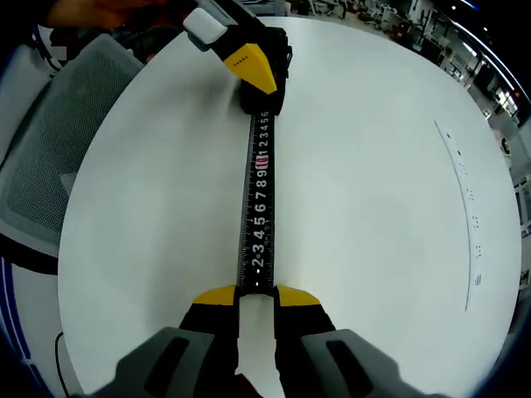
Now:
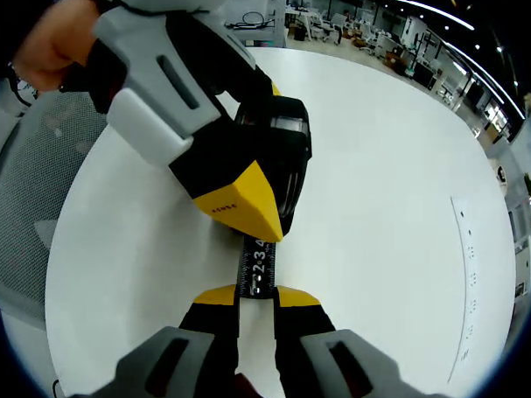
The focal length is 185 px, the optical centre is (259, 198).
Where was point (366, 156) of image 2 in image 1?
[348, 80]
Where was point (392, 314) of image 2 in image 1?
[386, 185]
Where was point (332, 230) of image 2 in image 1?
[321, 115]
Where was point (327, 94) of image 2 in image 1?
[319, 45]
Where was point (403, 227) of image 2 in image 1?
[384, 125]
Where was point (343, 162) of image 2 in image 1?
[329, 81]
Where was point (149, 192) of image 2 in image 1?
[179, 103]
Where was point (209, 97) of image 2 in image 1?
[235, 19]
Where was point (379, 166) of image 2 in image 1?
[360, 86]
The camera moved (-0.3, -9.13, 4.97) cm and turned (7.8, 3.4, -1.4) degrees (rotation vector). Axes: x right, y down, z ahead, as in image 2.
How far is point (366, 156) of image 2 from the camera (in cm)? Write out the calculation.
In image 1: (348, 80)
Lens distortion: too large to triangulate
Depth ≈ 18.8 cm
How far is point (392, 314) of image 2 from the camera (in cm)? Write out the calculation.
In image 1: (386, 185)
Lens distortion: too large to triangulate
Depth ≈ 10.7 cm
